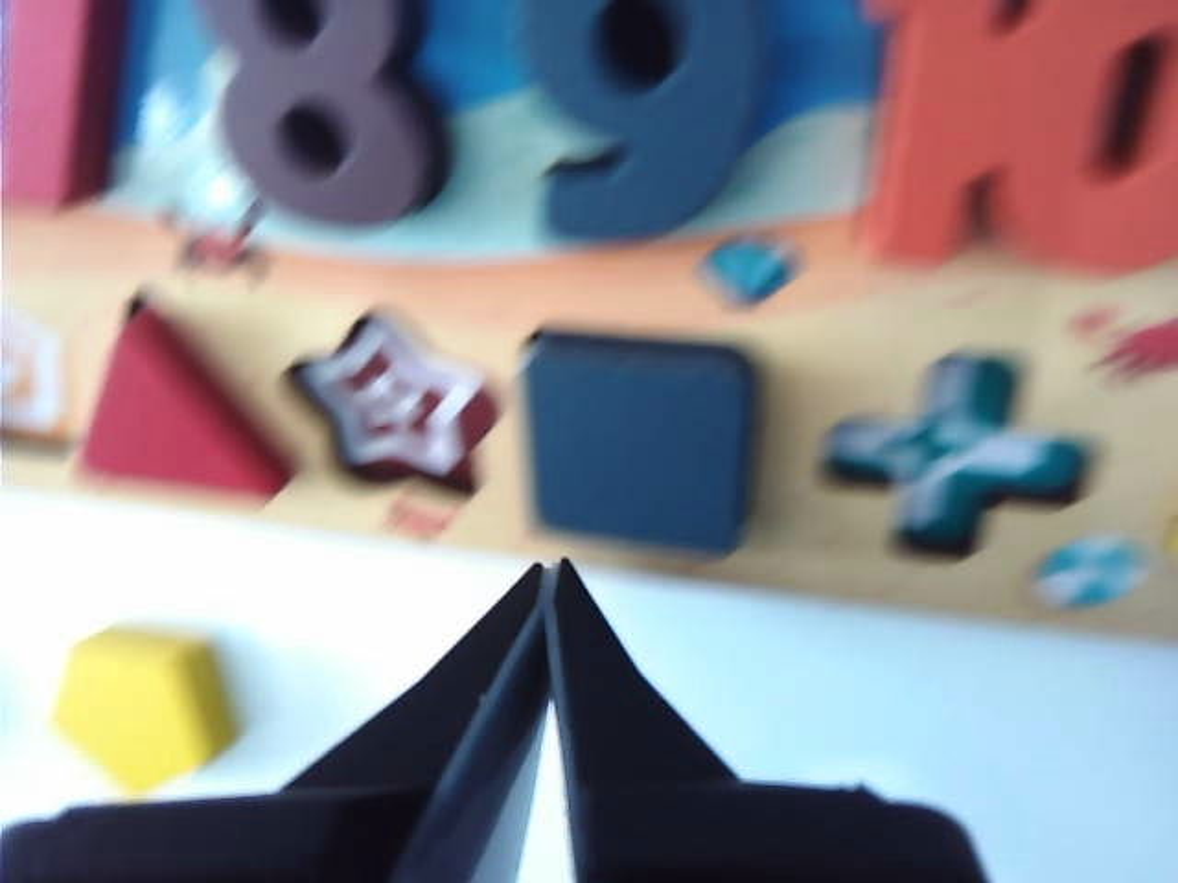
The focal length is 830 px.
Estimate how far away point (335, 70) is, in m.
0.105
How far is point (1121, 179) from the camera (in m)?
0.097
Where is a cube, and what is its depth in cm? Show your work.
Location: (639, 442)
Edges: (527, 432), (753, 451)
Size in the image = sqrt((753 - 527)^2 + (451 - 432)^2) = 227 px
Real size ≈ 3.5 cm
Distance = focal length * real size / size in the image = 830 * 3.5 / 227 = 12.8 cm
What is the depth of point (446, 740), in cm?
7.4
